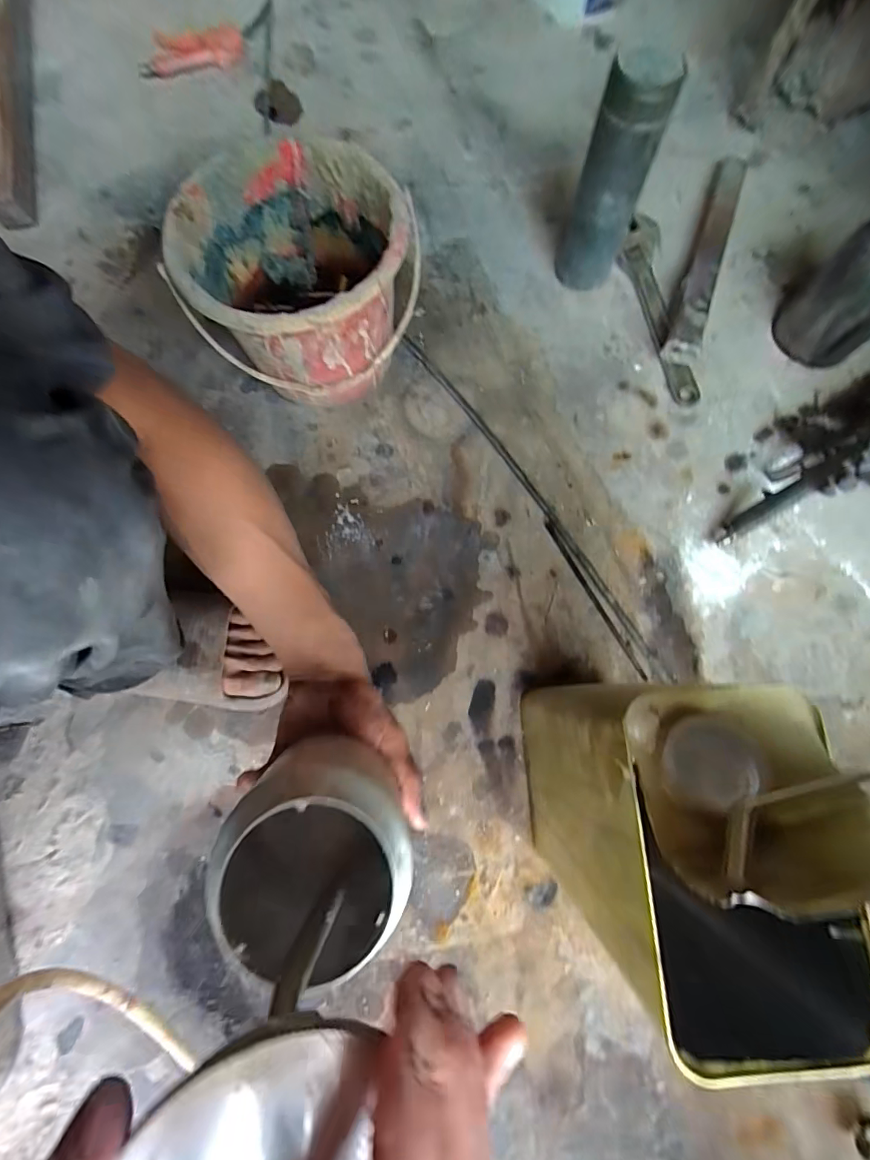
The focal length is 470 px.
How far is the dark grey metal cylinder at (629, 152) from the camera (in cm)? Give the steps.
Edges: (657, 46), (575, 290)
Physical span ≈ 28.7 cm
Apparent span = √((657 - 575)² + (290 - 46)²) = 257 px
Depth = focal length · physical span / apparent span = 470 · 28.7 / 257 = 52.5 cm
